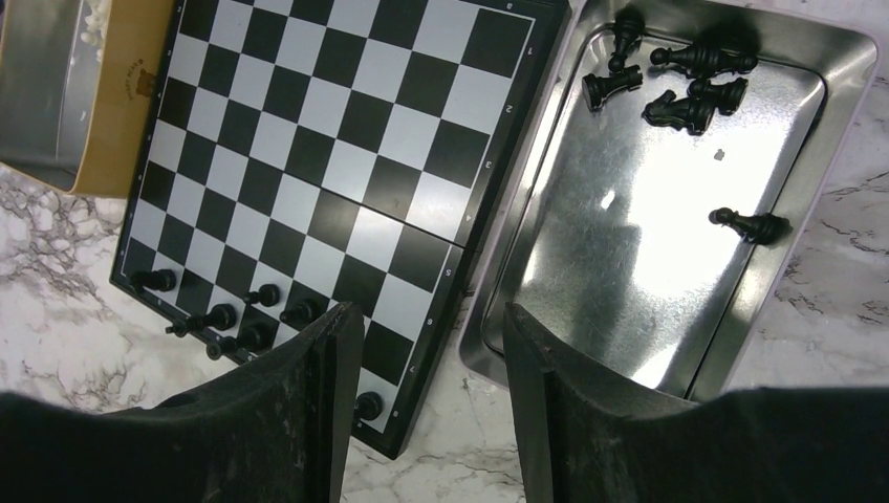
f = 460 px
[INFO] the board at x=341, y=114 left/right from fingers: left: 2.4 in
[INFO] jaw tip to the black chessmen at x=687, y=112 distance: 6.5 in
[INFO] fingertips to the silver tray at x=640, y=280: 5.5 in
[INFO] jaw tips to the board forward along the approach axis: 6.6 in
